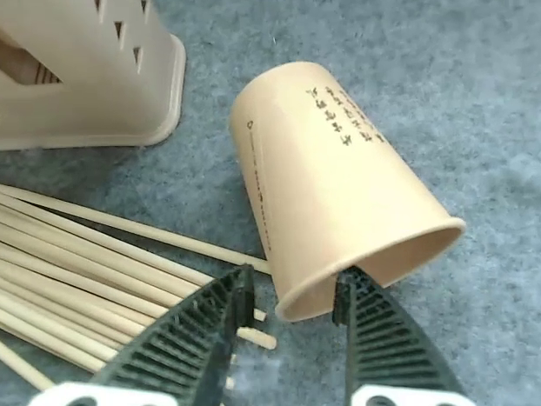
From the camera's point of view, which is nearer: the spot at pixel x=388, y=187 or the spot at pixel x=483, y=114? The spot at pixel x=388, y=187 is the nearer one.
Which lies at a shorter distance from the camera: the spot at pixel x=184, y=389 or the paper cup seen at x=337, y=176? The spot at pixel x=184, y=389 is in front.
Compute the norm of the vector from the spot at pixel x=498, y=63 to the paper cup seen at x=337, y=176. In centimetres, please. They're about 13.9cm apart.
